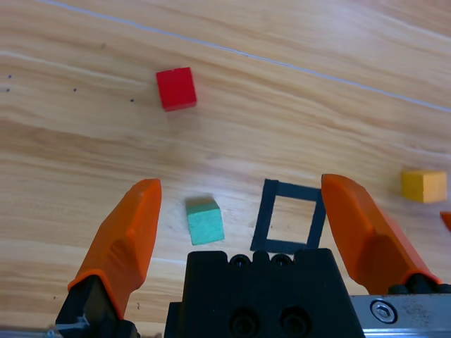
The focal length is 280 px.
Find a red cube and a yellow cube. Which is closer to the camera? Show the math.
Red cube: at (176, 84), depth ≈ 30.8 cm
Yellow cube: at (423, 186), depth ≈ 38.1 cm
Compare the depths: 30.8 < 38.1
Answer: red cube
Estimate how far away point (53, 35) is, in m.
0.318
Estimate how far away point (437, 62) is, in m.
0.405
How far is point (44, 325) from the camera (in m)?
0.350
